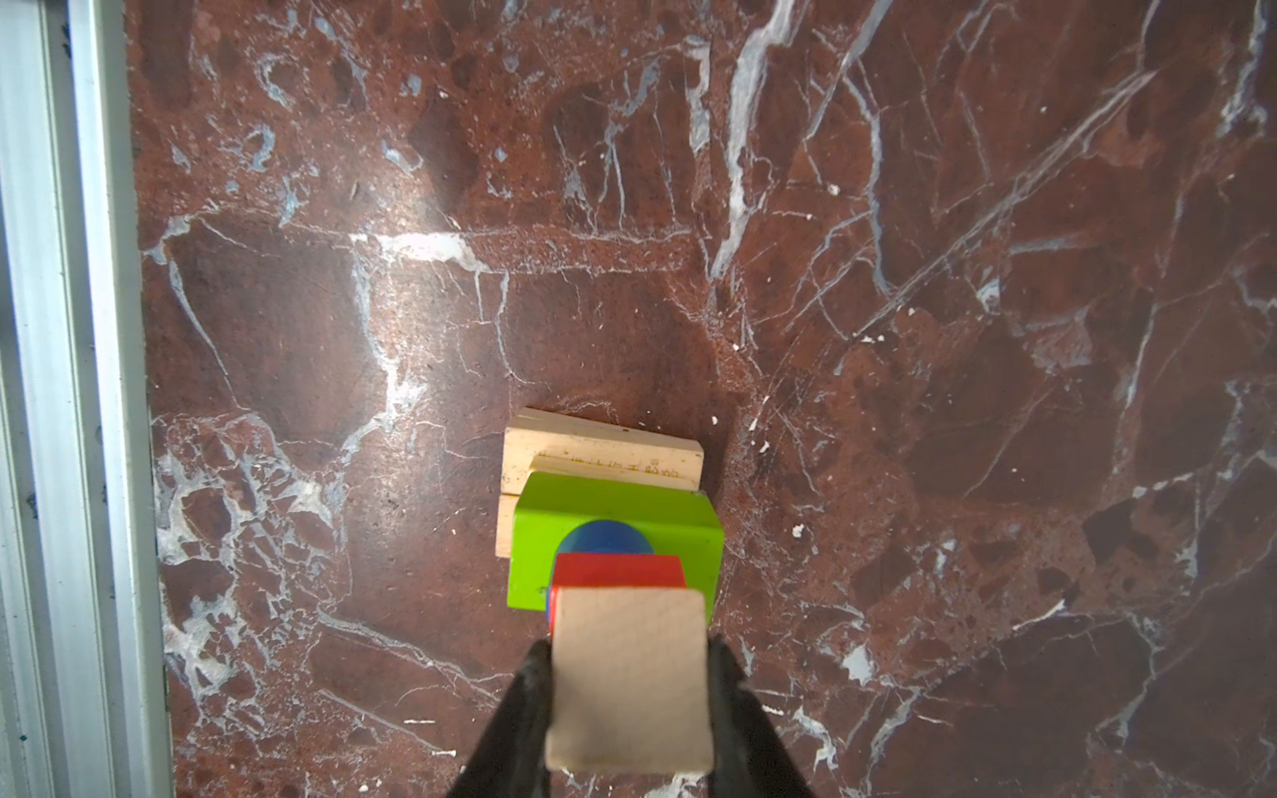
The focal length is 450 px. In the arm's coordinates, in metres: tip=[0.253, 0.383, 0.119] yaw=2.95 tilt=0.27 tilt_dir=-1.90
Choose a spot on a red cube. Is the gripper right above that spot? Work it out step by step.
Red cube: pixel (619, 570)
Going straight down, the gripper lands at: (617, 659)
Gap right in the image ≈ 0.000 m
Gap up in the image ≈ 0.014 m
Image right, in the arm's axes = (cos(yaw), sin(yaw)) = (cos(2.95), sin(2.95)) = (-0.982, 0.190)
Image up, in the arm's axes = (-sin(yaw), cos(yaw)) = (-0.190, -0.982)
Move = gap right * image right + gap up * image up = 0.000 * (-0.982, 0.190) + 0.014 * (-0.190, -0.982) = (-0.003, -0.014) m
Target = tip + move = (0.253, 0.383) + (-0.003, -0.014) = (0.250, 0.369) m
Length of the move = sqrt((-0.003)^2 + (-0.014)^2) = 0.014 m
Lined up (within 0.02 m)? 0.014 < 0.02, so yes
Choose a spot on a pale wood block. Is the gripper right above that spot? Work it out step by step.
Pale wood block: pixel (632, 719)
Going straight down, the gripper lands at: (617, 659)
Gap right in the image ≈ 0.002 m
Gap up in the image ≈ -0.001 m
Image right, in the arm's axes = (cos(yaw), sin(yaw)) = (cos(2.95), sin(2.95)) = (-0.982, 0.190)
Image up, in the arm's axes = (-sin(yaw), cos(yaw)) = (-0.190, -0.982)
Move = gap right * image right + gap up * image up = 0.002 * (-0.982, 0.190) + (-0.001) * (-0.190, -0.982) = (-0.002, 0.001) m
Target = tip + move = (0.253, 0.383) + (-0.002, 0.001) = (0.251, 0.384) m
Length of the move = sqrt((-0.002)^2 + 0.001^2) = 0.002 m
Lined up (within 0.02 m)? 0.002 < 0.02, so yes
